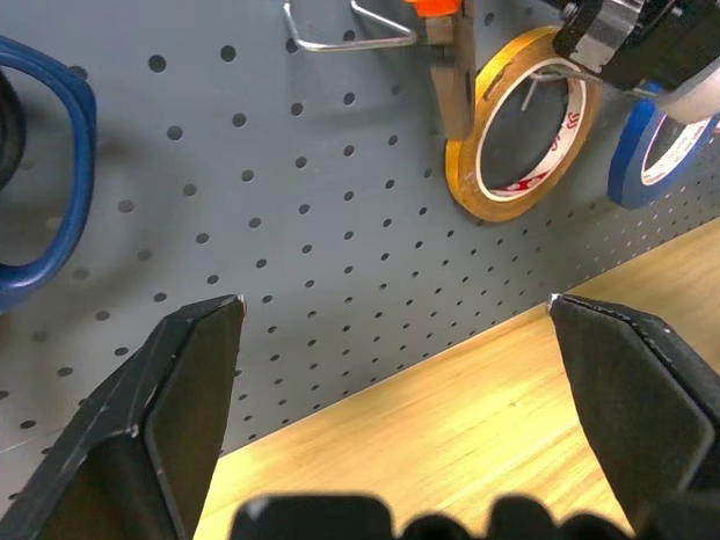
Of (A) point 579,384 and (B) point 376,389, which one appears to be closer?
(A) point 579,384

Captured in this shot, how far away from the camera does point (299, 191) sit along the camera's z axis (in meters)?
0.210

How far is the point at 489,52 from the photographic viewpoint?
0.689ft

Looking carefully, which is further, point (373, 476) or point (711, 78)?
point (373, 476)

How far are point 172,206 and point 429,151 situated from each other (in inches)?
4.98

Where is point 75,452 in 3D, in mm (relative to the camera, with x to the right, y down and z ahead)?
(-37, 24, 58)

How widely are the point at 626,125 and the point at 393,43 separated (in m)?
0.185

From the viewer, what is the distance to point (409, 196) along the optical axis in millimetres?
246

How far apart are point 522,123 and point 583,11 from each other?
8.5 centimetres

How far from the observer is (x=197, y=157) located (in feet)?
0.580

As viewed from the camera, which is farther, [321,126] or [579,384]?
[321,126]

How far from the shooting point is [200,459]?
0.252 ft

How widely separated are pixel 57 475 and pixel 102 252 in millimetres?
144

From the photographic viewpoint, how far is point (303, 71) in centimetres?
17.6

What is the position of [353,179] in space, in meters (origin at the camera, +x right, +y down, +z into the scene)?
(-0.003, -0.044, 0.220)

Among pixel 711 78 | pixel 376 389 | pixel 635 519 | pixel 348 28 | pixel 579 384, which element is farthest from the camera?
pixel 376 389

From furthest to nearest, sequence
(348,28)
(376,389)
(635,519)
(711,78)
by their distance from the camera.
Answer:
1. (376,389)
2. (348,28)
3. (711,78)
4. (635,519)

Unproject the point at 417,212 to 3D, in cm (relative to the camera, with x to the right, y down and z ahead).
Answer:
(3.2, -3.2, 25.6)

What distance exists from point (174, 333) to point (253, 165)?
126 millimetres

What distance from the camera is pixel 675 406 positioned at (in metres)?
0.066

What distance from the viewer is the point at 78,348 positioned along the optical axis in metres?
0.202

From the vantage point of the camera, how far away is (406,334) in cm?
32.5

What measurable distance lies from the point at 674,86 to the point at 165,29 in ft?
0.573
